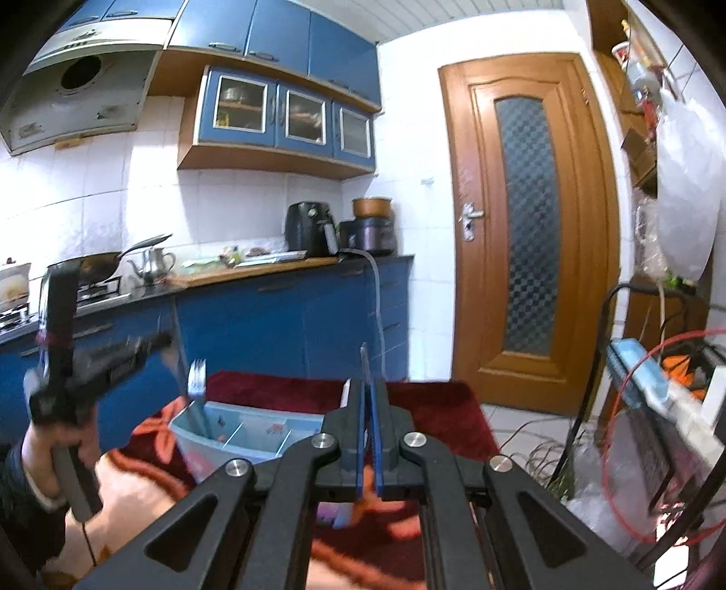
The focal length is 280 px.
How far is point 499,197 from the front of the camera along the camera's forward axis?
108.9cm

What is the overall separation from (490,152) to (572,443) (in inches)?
48.21

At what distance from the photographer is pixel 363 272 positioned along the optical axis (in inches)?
50.09

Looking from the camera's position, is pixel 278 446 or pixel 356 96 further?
pixel 356 96

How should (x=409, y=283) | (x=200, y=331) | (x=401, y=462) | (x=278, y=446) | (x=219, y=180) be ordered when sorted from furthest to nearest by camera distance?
1. (x=409, y=283)
2. (x=219, y=180)
3. (x=200, y=331)
4. (x=278, y=446)
5. (x=401, y=462)

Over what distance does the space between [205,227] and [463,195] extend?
48.48 inches

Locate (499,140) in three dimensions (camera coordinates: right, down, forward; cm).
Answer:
(63.9, -82.1, 100.3)

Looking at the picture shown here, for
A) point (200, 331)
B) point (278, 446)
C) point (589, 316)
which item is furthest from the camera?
point (589, 316)

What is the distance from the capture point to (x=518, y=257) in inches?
44.06

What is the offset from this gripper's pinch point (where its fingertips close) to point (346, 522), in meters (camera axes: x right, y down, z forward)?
(-0.018, 0.178, 0.101)

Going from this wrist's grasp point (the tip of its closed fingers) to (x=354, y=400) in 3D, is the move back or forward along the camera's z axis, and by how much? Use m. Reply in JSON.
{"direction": "back", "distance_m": 0.028}

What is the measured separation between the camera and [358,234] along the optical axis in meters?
1.424

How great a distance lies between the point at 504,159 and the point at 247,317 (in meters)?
1.282

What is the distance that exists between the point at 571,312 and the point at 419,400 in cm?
103.8

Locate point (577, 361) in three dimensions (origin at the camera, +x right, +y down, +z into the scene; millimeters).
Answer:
(1020, 222, 1029)

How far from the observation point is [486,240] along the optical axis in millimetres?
1176

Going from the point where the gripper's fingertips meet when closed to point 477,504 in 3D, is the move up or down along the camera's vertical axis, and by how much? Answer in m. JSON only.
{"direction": "down", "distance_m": 0.019}

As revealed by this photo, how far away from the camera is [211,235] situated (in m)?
1.149

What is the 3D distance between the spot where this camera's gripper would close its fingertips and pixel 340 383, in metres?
0.413

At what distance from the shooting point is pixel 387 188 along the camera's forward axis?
5.048 ft

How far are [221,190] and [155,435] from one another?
3.944ft

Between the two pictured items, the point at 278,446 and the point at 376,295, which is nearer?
the point at 278,446

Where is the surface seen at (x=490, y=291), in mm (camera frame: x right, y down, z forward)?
(604, -113, 1226)

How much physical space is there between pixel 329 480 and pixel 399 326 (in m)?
1.518

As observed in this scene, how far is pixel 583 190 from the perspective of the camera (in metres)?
0.852

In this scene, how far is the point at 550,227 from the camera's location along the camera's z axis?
1.001m

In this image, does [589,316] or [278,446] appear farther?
[589,316]
